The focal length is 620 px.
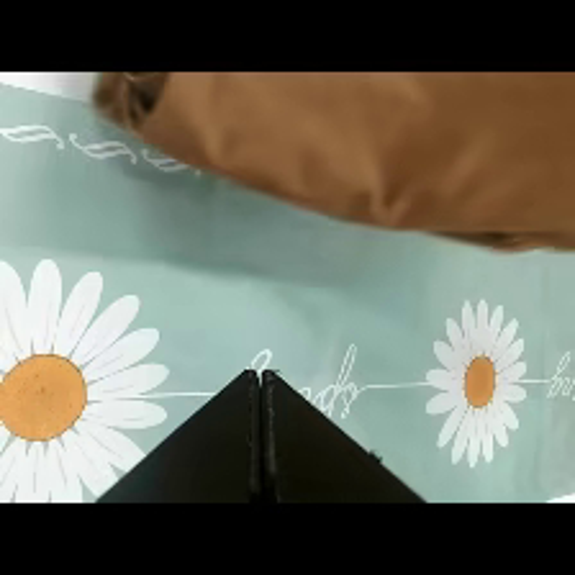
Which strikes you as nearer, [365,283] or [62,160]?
[62,160]

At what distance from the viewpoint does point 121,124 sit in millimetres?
286

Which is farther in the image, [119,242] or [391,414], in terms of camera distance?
[391,414]

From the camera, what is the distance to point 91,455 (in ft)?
0.93

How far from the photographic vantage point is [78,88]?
0.28 metres

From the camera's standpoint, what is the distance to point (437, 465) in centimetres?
42.6

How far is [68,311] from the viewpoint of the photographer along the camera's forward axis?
27.5cm

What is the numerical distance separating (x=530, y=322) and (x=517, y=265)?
48 millimetres

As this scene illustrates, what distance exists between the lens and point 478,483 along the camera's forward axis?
45.5 cm

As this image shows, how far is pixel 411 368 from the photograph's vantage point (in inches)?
16.04

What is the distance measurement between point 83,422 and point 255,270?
0.12m

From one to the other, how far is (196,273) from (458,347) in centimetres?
21.5

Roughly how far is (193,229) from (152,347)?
0.06 metres

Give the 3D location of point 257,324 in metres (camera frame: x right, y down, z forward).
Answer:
(-0.005, 0.015, 0.335)

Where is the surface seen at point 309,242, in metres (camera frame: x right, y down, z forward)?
(0.024, -0.032, 0.354)

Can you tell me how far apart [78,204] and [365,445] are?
8.92 inches

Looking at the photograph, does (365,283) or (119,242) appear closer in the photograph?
(119,242)

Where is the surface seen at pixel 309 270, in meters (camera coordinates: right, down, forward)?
(0.024, -0.015, 0.354)

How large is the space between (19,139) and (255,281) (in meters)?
0.14

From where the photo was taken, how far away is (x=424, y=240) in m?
0.41

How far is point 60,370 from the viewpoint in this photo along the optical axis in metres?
0.27
